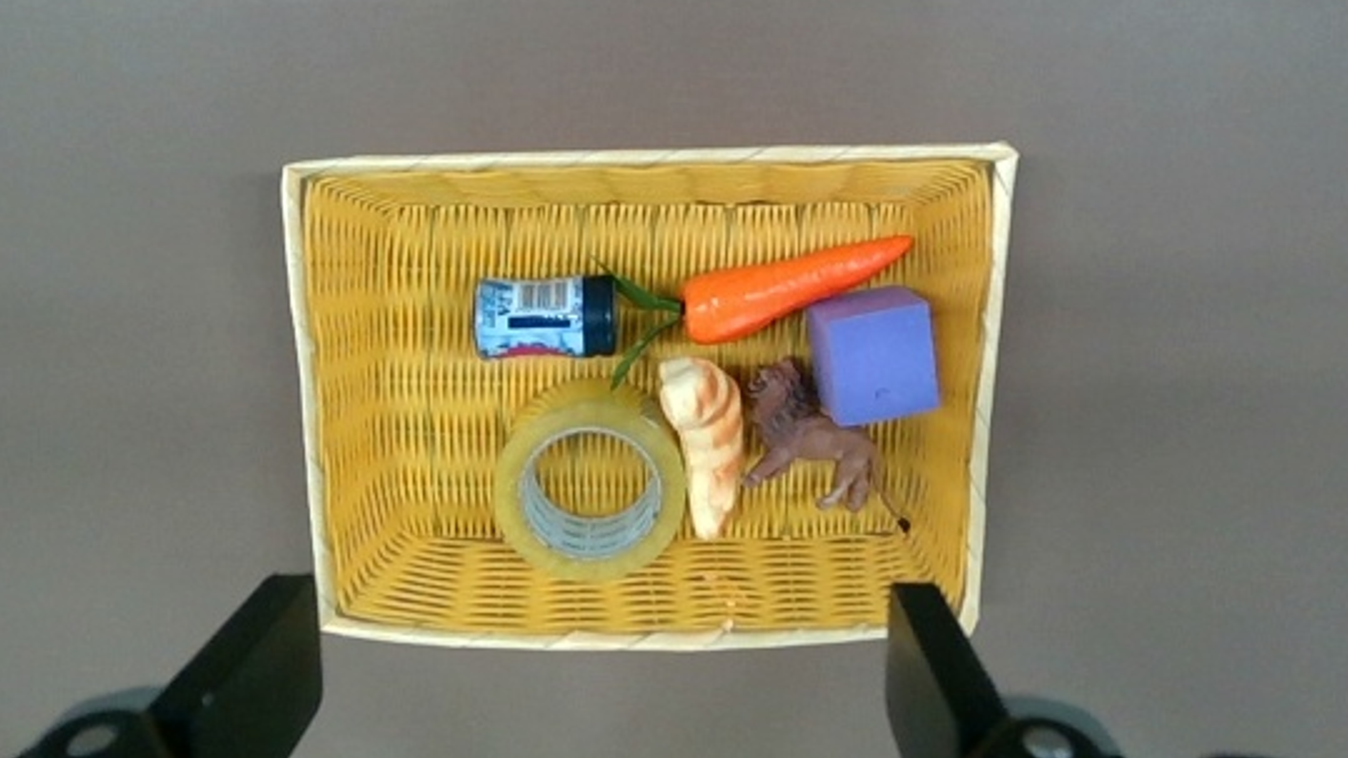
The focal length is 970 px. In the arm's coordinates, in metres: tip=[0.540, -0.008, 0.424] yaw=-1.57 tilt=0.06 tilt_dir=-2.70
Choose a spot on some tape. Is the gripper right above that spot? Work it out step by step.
Tape: pixel (573, 546)
Where the gripper would land: (631, 230)
Error right in the picture: about -0.038 m
Error up in the picture: about -0.184 m
Picture right, in the arm's axes = (cos(yaw), sin(yaw)) = (cos(-1.57), sin(-1.57)) = (0.001, -1.000)
Picture up, in the arm's axes = (-sin(yaw), cos(yaw)) = (1.000, 0.001)
Move = error right * picture right + error up * picture up = -0.038 * (0.001, -1.000) + (-0.184) * (1.000, 0.001) = (-0.184, 0.038) m
Goal = tip + move = (0.540, -0.008) + (-0.184, 0.038) = (0.356, 0.030) m
Length of the move = sqrt((-0.184)^2 + 0.038^2) = 0.188 m
Lined up (within 0.02 m)? 0.188 >= 0.02, so no
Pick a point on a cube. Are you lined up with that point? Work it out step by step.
Cube: pixel (874, 346)
Where the gripper would land: (631, 230)
Error right in the picture: about 0.132 m
Error up in the picture: about -0.059 m
Picture right, in the arm's axes = (cos(yaw), sin(yaw)) = (cos(-1.57), sin(-1.57)) = (0.001, -1.000)
Picture up, in the arm's axes = (-sin(yaw), cos(yaw)) = (1.000, 0.001)
Move = error right * picture right + error up * picture up = 0.132 * (0.001, -1.000) + (-0.059) * (1.000, 0.001) = (-0.059, -0.132) m
Goal = tip + move = (0.540, -0.008) + (-0.059, -0.132) = (0.481, -0.140) m
Length of the move = sqrt((-0.059)^2 + (-0.132)^2) = 0.145 m
Lined up (within 0.02 m)? 0.145 >= 0.02, so no
